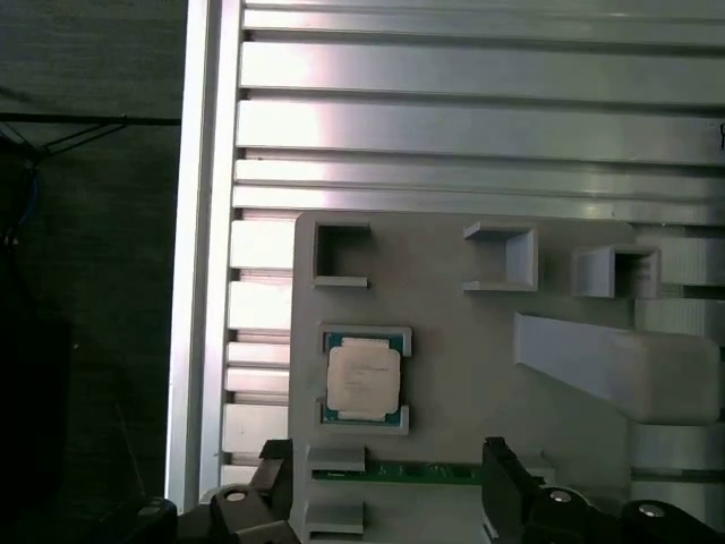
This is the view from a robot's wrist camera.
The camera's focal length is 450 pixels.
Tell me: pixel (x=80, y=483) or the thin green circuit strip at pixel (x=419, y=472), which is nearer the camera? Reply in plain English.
The thin green circuit strip at pixel (x=419, y=472) is closer to the camera.
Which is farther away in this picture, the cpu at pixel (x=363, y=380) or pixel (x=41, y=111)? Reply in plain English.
Looks like pixel (x=41, y=111).
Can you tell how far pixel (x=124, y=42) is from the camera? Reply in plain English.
Its depth is about 118.0 cm.
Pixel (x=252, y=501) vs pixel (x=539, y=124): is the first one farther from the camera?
No
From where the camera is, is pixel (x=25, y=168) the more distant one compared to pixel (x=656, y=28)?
Yes
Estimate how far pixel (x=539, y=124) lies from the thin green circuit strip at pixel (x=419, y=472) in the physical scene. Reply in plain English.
That's roughly 23.4 cm.
